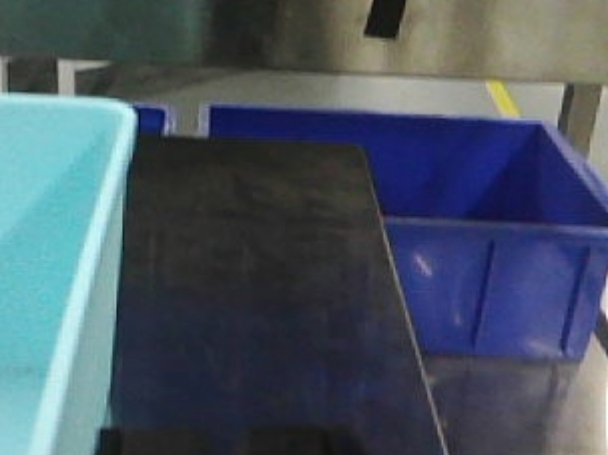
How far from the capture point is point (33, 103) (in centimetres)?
31.3

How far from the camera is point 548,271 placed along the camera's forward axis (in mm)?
1114

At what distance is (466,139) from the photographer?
137.0 cm

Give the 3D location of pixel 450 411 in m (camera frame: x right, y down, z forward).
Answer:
(0.155, 0.197, 1.076)

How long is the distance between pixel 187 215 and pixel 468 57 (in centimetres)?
18.2

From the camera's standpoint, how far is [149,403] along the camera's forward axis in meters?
0.344

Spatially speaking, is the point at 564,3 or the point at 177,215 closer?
the point at 177,215

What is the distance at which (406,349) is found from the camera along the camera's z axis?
0.393 metres

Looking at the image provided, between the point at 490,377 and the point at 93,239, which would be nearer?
the point at 93,239

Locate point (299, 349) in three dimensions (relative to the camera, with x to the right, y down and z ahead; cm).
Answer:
(-0.2, 4.8, 38.7)

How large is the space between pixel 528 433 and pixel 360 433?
2.464 ft

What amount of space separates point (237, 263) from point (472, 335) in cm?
74.6

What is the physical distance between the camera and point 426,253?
43.16 inches

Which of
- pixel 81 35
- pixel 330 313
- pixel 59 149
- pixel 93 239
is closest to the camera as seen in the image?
pixel 93 239

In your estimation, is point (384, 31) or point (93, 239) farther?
point (384, 31)

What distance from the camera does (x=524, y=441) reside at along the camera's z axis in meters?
1.039

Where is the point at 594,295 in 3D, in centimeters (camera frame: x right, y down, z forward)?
(32.0, 7.6, 113.3)

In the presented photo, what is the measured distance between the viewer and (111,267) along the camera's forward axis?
0.892ft

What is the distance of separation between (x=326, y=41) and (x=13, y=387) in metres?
0.282

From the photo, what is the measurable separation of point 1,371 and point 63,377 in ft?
0.557

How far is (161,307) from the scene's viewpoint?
407 mm

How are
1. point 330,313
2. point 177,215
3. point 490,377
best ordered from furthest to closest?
point 490,377
point 177,215
point 330,313

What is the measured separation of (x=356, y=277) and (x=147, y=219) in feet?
0.358
